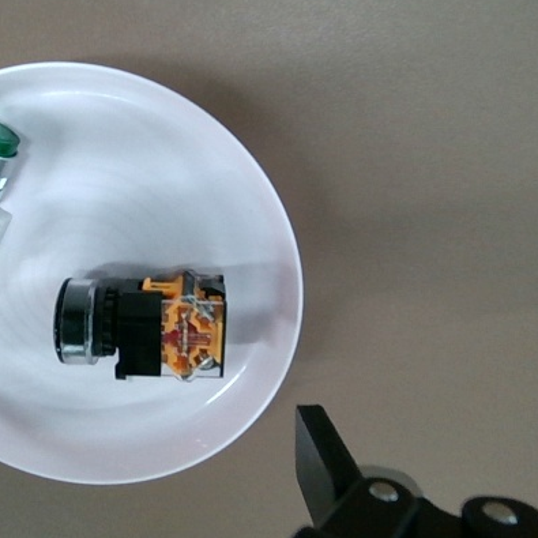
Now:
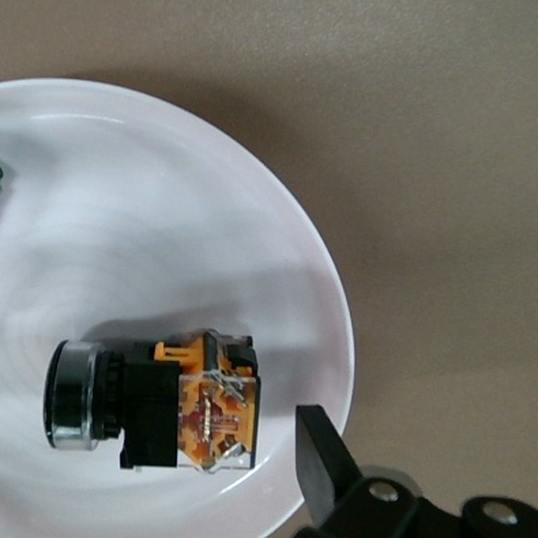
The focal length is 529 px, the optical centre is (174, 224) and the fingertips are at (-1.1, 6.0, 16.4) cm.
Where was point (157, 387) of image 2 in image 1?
[144, 311]
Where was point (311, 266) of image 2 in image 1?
[270, 218]
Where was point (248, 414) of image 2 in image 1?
[217, 331]
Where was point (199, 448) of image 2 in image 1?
[179, 361]
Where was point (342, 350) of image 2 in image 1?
[294, 287]
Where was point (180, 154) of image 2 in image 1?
[165, 125]
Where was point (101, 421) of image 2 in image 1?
[100, 340]
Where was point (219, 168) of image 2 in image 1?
[197, 136]
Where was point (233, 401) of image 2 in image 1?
[205, 321]
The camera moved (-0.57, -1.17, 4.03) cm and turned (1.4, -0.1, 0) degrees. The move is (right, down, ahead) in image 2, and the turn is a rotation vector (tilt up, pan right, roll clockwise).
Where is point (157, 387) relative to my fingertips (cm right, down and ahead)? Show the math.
Match in image 1: (144, 311)
Lens distortion: small
With the camera's turn undone = (144, 311) rotated by (-1.4, 0.1, 0) degrees = (145, 324)
Disparity in y = 324 - 387 = -63 px
Pixels from centre = 324 - 224 = 100 px
Depth = (focal length * move down - pixels from centre * move ahead) / disparity = (529 * (-1.17) - 100 * 4.03) / (-63) = (-618.93 - 403) / (-63) = -1021.93 / (-63) = 16.2 cm
Right of the camera = (x - centre x) * depth / focal length = (157 - 174) * 16.2 / 529 = -0.5 cm
Down from the camera = (y - centre y) * depth / focal length = (387 - 224) * 16.2 / 529 = 5.0 cm
From the fingertips = (right, down, depth) - fingertips = (-0.5, 5.0, 16.2) - (-1.1, 6.0, 16.4) = (0.6, -1.0, -0.2) cm
Between the fingers? yes
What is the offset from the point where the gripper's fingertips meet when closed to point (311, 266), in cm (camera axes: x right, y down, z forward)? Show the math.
Match in image 1: (270, 218)
Lens distortion: small
With the camera's turn undone = (270, 218) rotated by (-1.4, 0.1, 0) degrees = (271, 231)
Disparity in x = 271 - 311 = -40 px
Pixels from centre = 271 - 174 = 97 px
Depth = (focal length * move right - pixels from centre * move ahead) / disparity = (529 * (-0.57) - 97 * 4.03) / (-40) = (-301.53 - 390.91) / (-40) = -692.44 / (-40) = 17.3 cm
Right of the camera = (x - centre x) * depth / focal length = (311 - 174) * 17.3 / 529 = 4.5 cm
Down from the camera = (y - centre y) * depth / focal length = (266 - 224) * 17.3 / 529 = 1.4 cm
From the fingertips = (right, down, depth) - fingertips = (4.5, 1.4, 17.3) - (-1.1, 6.0, 16.4) = (5.6, -4.6, 0.9) cm
Between the fingers? no
